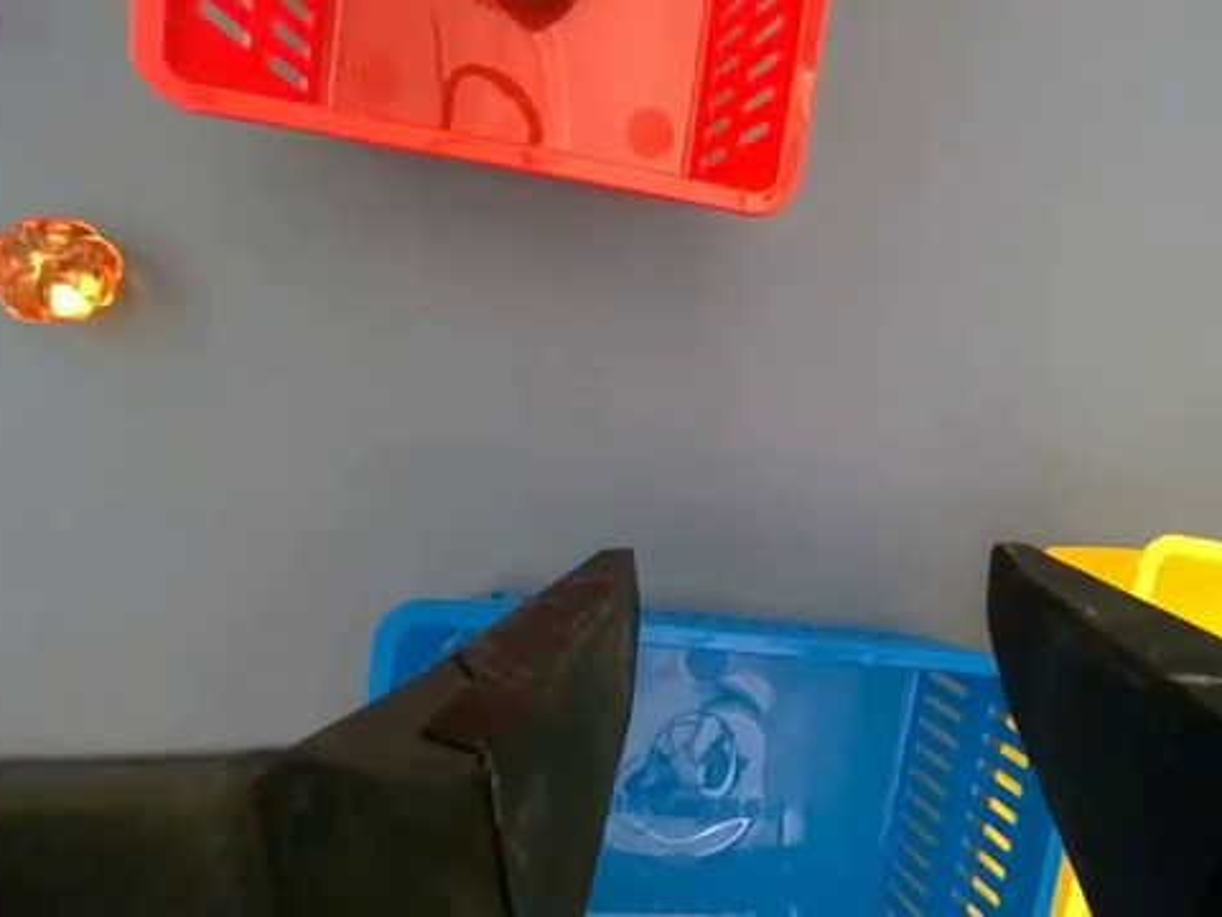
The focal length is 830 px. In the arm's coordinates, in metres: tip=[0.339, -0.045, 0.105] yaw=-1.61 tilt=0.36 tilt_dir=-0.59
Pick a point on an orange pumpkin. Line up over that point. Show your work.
Orange pumpkin: pixel (49, 266)
Going straight down, the gripper lands at: (690, 502)
Gap right in the image ≈ -0.138 m
Gap up in the image ≈ 0.053 m
Image right, in the arm's axes = (cos(yaw), sin(yaw)) = (cos(-1.61), sin(-1.61)) = (-0.039, -0.999)
Image up, in the arm's axes = (-sin(yaw), cos(yaw)) = (0.999, -0.039)
Move = gap right × image right + gap up × image up = -0.138 × (-0.039, -0.999) + 0.053 × (0.999, -0.039) = (0.058, 0.136) m
Target = tip + move = (0.339, -0.045) + (0.058, 0.136) = (0.397, 0.091) m
Length of the move = √(0.058² + 0.136²) = 0.148 m
Lined up to begin with (within 0.02 m)? 0.148 ≥ 0.02, so no
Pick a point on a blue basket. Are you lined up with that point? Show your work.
Blue basket: pixel (688, 742)
Going straight down, the gripper lands at: (690, 502)
Gap right in the image ≈ 0.000 m
Gap up in the image ≈ -0.065 m
Image right, in the arm's axes = (cos(yaw), sin(yaw)) = (cos(-1.61), sin(-1.61)) = (-0.039, -0.999)
Image up, in the arm's axes = (-sin(yaw), cos(yaw)) = (0.999, -0.039)
Move = gap right × image right + gap up × image up = 0.000 × (-0.039, -0.999) + (-0.065) × (0.999, -0.039) = (-0.065, 0.003) m
Target = tip + move = (0.339, -0.045) + (-0.065, 0.003) = (0.274, -0.042) m
Length of the move = √((-0.065)² + 0.003²) = 0.065 m
Lined up (within 0.02 m)? 0.065 ≥ 0.02, so no
